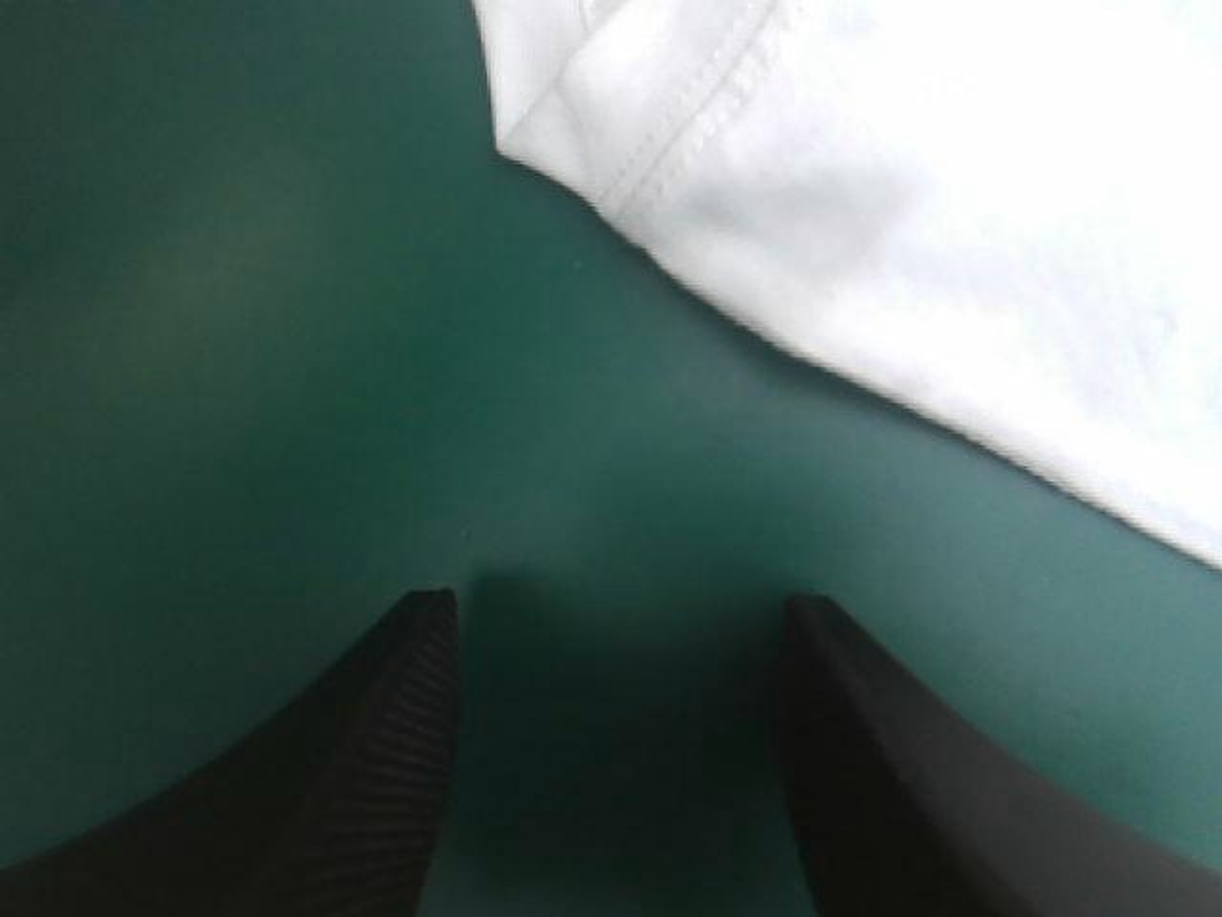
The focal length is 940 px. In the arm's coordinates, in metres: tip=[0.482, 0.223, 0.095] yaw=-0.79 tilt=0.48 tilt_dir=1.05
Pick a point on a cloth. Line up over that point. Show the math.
Cloth: pixel (951, 199)
Where the gripper would land: (620, 660)
Gap right in the image ≈ 0.039 m
Gap up in the image ≈ 0.057 m
Image right, in the arm's axes = (cos(yaw), sin(yaw)) = (cos(-0.79), sin(-0.79)) = (0.704, -0.710)
Image up, in the arm's axes = (-sin(yaw), cos(yaw)) = (0.710, 0.704)
Move = gap right × image right + gap up × image up = 0.039 × (0.704, -0.710) + 0.057 × (0.710, 0.704) = (0.068, 0.012) m
New position = tip + move = (0.482, 0.223) + (0.068, 0.012) = (0.550, 0.235) m
Length of the move = √(0.068² + 0.012²) = 0.069 m
Lined up before the move (within 0.02 m)? 0.069 ≥ 0.02, so no
